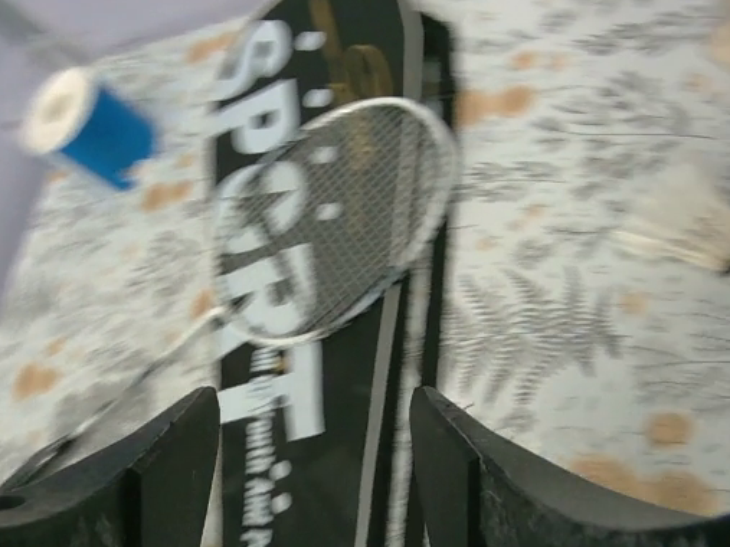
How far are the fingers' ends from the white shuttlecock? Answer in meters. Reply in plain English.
The fingertips are 0.307 meters from the white shuttlecock.

